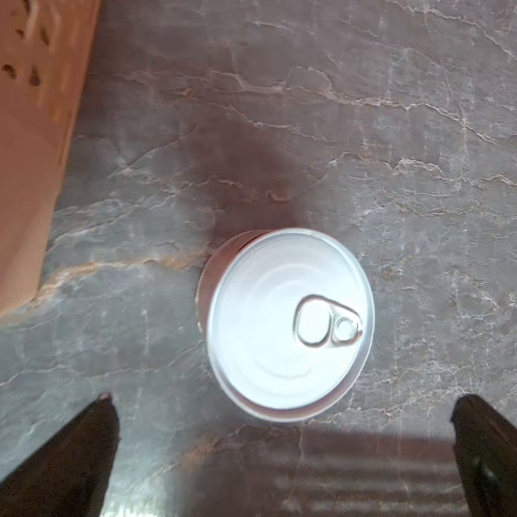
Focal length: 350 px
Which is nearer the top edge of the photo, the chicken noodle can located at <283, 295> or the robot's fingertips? The chicken noodle can located at <283, 295>.
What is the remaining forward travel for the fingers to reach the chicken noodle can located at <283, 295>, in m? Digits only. 0.057
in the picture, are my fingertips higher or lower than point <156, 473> Higher.
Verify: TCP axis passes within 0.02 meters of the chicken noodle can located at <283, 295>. Yes.
